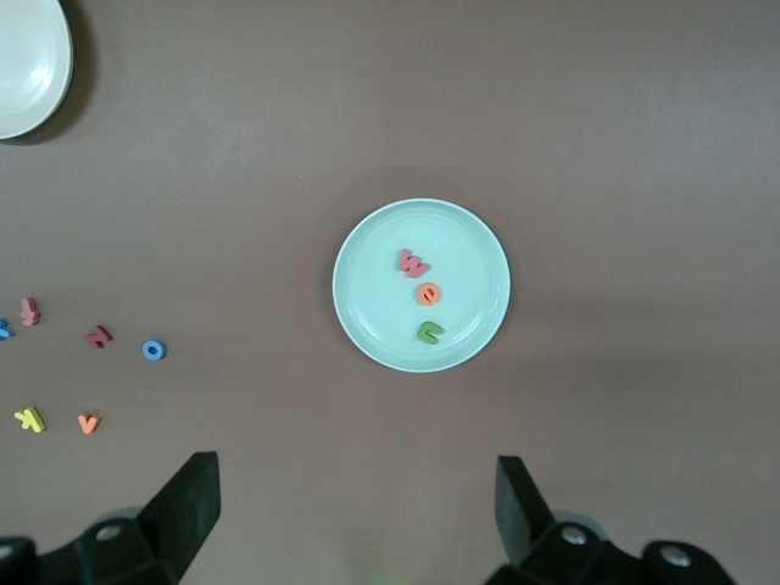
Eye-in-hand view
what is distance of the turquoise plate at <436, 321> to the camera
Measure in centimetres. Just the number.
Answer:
55.6
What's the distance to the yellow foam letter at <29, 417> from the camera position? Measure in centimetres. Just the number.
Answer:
59.7
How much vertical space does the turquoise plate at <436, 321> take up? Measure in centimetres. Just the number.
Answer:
2.0
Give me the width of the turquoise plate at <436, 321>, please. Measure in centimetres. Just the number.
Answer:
19.8
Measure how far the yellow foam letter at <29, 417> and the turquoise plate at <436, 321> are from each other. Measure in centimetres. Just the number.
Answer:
53.3
